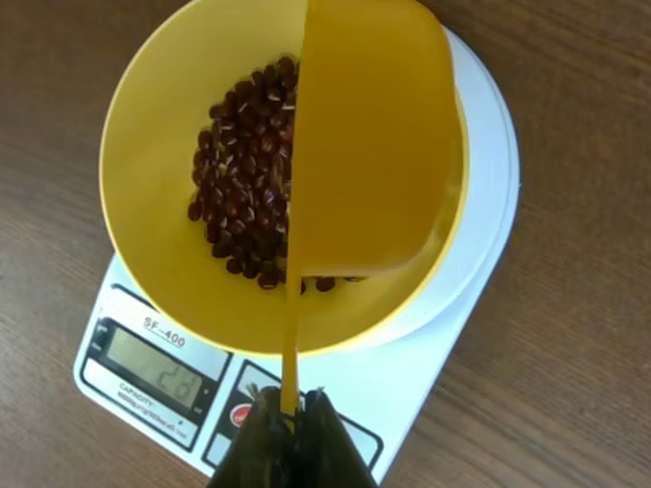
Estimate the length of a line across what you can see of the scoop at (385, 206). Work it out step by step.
Actual size ≈ 2.8 cm
Edge pixels: (292, 199), (437, 211)
Size in the image = √((437 - 292)² + (211 - 199)²) = 145 px
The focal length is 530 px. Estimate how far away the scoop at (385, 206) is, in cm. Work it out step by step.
Distance = focal length × actual size / size in the image = 530 × 2.8 / 145 = 10.2 cm
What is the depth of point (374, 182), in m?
0.095
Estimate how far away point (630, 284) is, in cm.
21.2
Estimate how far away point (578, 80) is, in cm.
21.9
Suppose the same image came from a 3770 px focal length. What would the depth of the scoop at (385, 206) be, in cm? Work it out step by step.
Distance = focal length × actual size / size in the image = 3770 × 2.8 / 145 = 72.8 cm
